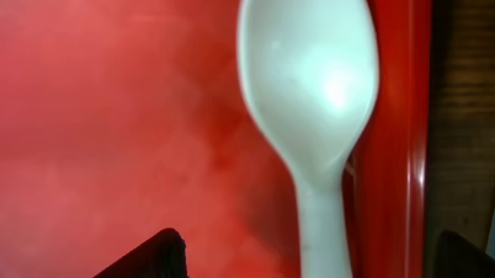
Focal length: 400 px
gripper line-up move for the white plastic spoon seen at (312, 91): right 0.00m and up 0.03m
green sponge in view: no
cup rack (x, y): not in this picture
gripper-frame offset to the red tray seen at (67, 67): left 0.06m, up 0.04m and forward 0.02m
